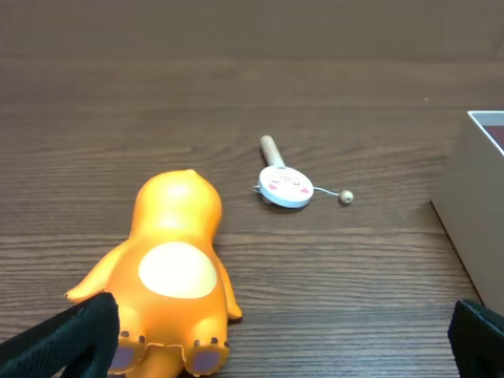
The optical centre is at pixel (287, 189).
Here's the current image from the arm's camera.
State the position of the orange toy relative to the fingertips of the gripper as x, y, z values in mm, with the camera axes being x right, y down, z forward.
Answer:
(-60, 7, 71)
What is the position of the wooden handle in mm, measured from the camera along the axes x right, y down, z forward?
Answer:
(-15, -32, 335)
